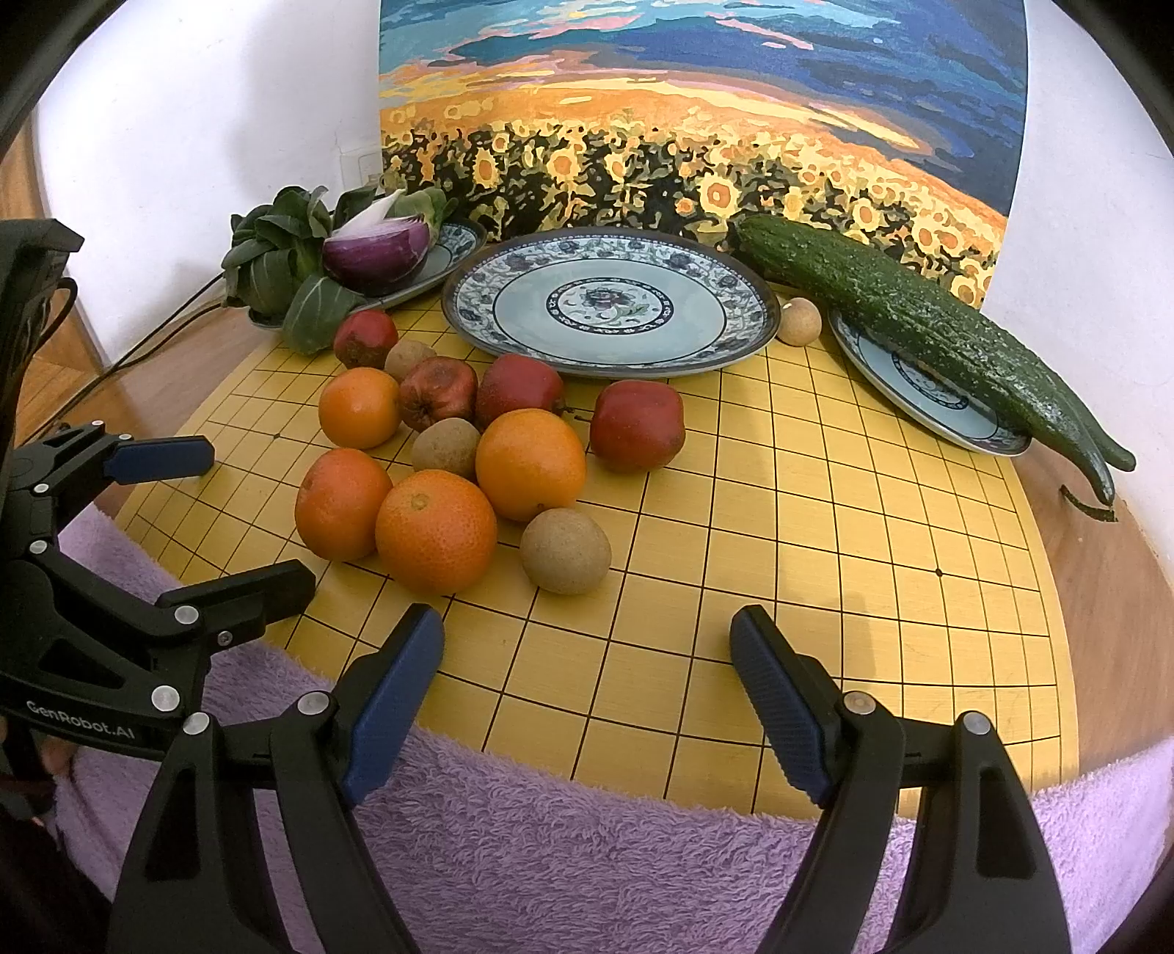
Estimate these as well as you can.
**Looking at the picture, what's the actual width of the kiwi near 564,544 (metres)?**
Somewhere near 0.024 metres.

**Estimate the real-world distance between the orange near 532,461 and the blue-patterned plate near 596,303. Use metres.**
They're about 0.138 metres apart.

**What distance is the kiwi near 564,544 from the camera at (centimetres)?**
The kiwi near 564,544 sits about 11.7 centimetres away.

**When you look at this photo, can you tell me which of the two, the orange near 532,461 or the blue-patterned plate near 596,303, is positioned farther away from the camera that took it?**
It would be the blue-patterned plate.

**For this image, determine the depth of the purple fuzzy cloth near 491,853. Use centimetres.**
Maybe 7.9 centimetres.

